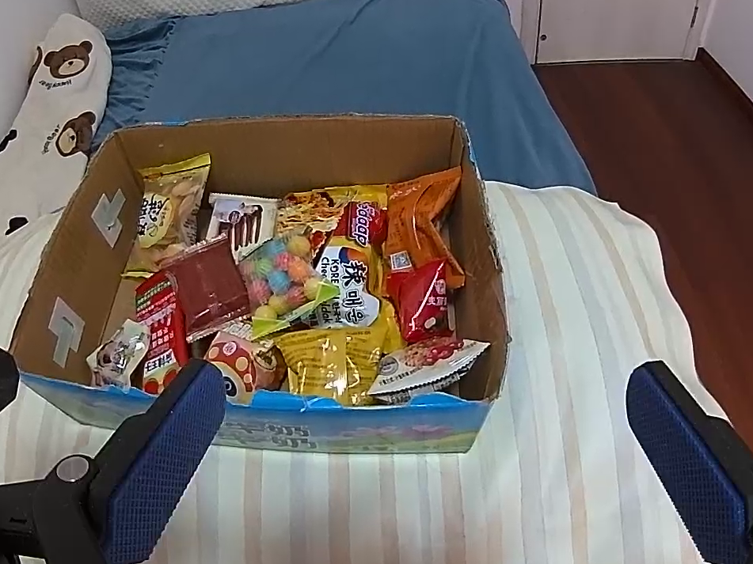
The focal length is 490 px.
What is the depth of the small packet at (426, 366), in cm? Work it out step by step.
Real size ≈ 8.0 cm
Edges: (369, 387), (488, 344)
Apparent size = sqrt((488 - 369)^2 + (387 - 344)^2) = 127 px
Depth = focal length * real size / apparent size = 490 * 8.0 / 127 = 30.9 cm
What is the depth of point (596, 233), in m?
0.47
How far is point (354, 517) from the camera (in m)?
0.30
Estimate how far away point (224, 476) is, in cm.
30.7
